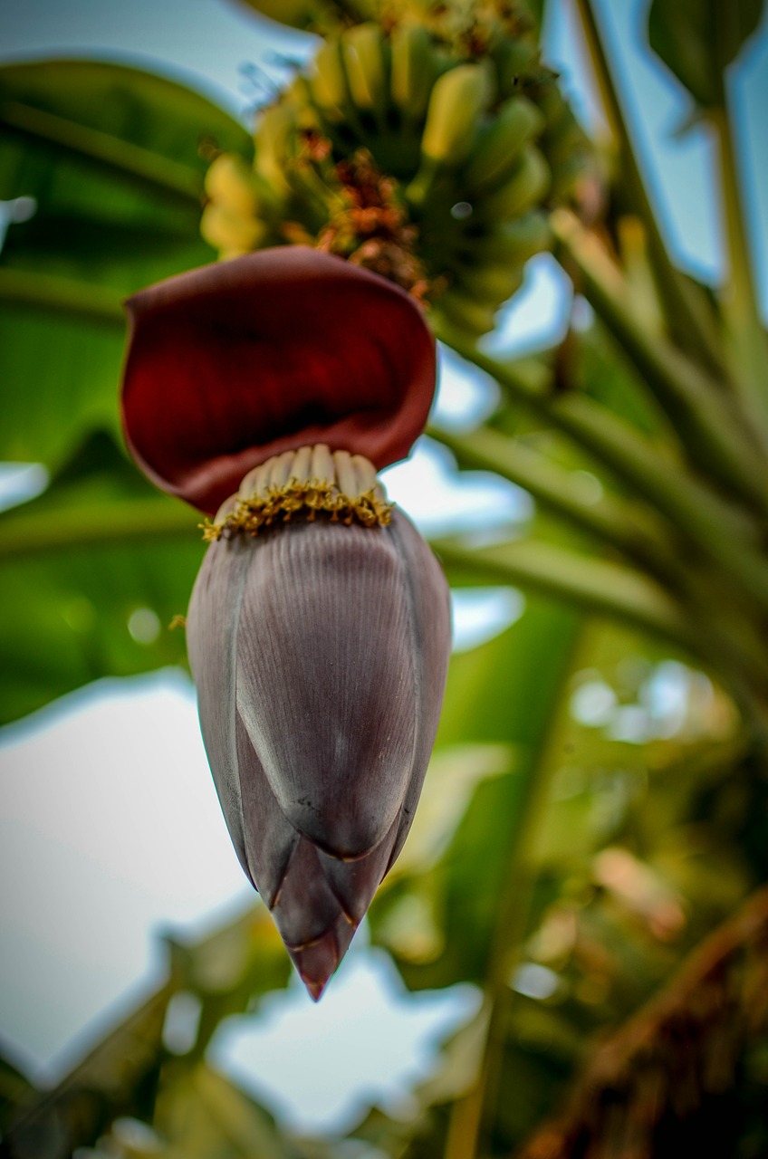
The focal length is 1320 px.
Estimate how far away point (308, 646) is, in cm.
46.2
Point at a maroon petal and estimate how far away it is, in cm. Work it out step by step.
Pixel: (272, 368)
Endpoints: (123, 397), (432, 339)
Size in pixels = sqrt((432 - 123)^2 + (397 - 339)^2) = 314 px
Physical size: about 12.7 cm
Depth = focal length * physical size / size in pixels = 1320 * 12.7 / 314 = 53.4 cm
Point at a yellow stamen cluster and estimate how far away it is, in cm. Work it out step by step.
Pixel: (304, 493)
Endpoints: (206, 520), (379, 483)
Size in pixels = sqrt((379 - 206)^2 + (520 - 483)^2) = 177 px
Physical size: about 6.8 cm
Depth = focal length * physical size / size in pixels = 1320 * 6.8 / 177 = 50.7 cm
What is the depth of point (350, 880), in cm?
44.9
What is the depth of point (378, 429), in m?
0.540
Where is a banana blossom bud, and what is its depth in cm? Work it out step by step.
Pixel: (297, 566)
Endpoints: (263, 253), (321, 989)
Size in pixels = sqrt((321 - 263)^2 + (989 - 253)^2) = 738 px
Physical size: about 27.6 cm
Depth = focal length * physical size / size in pixels = 1320 * 27.6 / 738 = 49.4 cm
